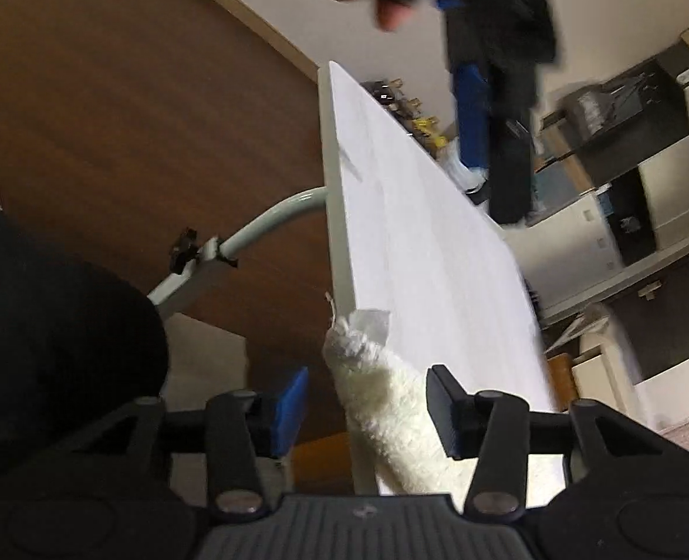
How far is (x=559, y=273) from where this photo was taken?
2919mm

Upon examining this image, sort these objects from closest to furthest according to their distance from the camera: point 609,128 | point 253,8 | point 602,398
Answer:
point 602,398, point 253,8, point 609,128

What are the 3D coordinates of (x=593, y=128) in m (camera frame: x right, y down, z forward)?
(1.422, -0.876, 2.111)

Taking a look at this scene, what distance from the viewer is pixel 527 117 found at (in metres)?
0.12

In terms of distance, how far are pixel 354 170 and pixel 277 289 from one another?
37.00 inches

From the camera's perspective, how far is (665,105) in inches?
77.64

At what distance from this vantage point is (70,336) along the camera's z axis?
22.9cm

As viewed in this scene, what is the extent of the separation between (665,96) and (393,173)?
105.97 inches

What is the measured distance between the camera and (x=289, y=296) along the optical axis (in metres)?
1.22

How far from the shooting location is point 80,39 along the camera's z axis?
921 mm

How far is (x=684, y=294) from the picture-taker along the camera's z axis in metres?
2.60

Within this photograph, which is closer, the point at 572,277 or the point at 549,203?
the point at 549,203

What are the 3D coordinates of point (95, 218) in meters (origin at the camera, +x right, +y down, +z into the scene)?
(-0.532, -0.127, 0.816)

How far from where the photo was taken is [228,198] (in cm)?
118.9

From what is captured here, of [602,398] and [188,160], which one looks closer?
[602,398]

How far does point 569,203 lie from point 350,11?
1.66 meters

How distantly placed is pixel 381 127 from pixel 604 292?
342.2 centimetres
